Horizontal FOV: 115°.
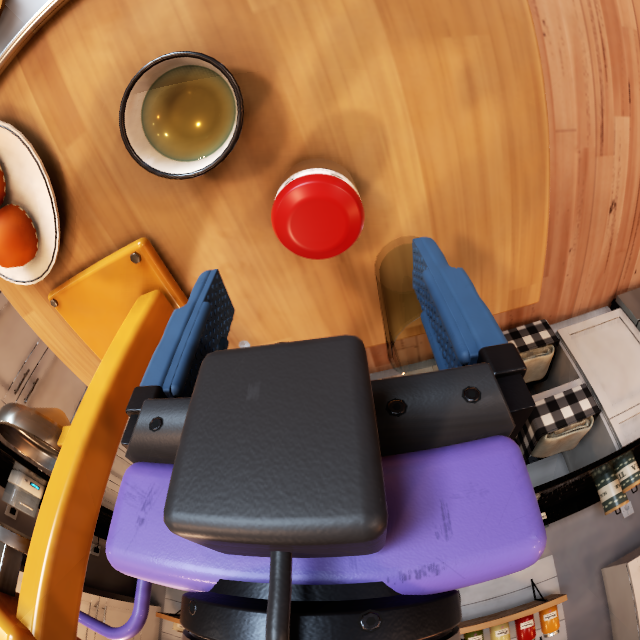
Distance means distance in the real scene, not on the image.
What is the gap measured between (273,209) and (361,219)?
0.057 metres

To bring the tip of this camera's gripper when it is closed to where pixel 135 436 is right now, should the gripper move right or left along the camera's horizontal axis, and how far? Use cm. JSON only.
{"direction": "left", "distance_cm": 4.8}

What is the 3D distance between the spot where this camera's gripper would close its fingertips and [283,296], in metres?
0.159

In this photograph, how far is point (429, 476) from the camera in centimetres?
5.4

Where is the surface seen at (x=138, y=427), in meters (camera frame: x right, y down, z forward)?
(-0.049, 0.029, 0.073)

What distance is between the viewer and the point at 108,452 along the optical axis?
0.172 meters

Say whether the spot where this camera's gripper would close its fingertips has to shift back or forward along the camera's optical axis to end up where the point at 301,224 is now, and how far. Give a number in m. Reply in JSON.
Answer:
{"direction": "forward", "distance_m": 0.040}

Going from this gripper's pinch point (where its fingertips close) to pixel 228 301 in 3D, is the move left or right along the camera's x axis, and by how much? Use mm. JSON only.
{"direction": "left", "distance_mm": 46}

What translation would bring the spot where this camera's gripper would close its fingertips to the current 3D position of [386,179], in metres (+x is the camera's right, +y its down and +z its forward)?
(0.054, -0.090, 0.078)

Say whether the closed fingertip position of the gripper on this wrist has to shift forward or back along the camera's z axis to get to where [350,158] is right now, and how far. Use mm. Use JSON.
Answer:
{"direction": "forward", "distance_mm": 67}

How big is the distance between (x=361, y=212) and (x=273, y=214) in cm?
5.7

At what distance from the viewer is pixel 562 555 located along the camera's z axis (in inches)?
41.21

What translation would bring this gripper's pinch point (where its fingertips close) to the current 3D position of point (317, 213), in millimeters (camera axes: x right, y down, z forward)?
(0, -44, 35)

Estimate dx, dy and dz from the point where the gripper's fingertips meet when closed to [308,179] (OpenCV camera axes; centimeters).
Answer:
(-0.6, -6.4, 2.6)

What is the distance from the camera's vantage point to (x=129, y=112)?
0.159 m

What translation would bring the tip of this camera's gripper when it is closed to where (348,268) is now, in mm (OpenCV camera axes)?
(28, -25, 134)

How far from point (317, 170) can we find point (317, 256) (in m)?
0.058

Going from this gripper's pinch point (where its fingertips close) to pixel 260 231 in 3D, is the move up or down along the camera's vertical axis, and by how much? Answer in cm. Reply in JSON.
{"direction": "up", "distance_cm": 5.4}

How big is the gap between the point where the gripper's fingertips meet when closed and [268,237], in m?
0.130

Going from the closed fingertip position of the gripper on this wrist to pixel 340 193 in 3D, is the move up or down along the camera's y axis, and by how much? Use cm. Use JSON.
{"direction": "up", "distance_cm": 5.5}
